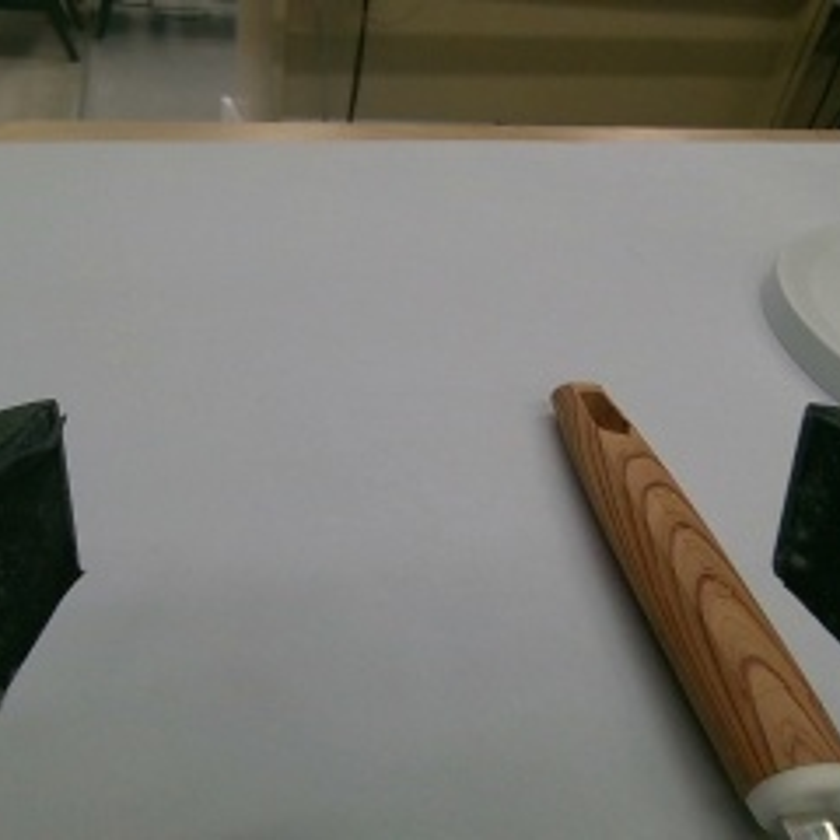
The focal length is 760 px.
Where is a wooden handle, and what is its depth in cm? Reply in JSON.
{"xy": [764, 722], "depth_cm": 13.0}
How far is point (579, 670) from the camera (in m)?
0.16
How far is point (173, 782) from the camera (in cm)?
13.4
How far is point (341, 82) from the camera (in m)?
1.45
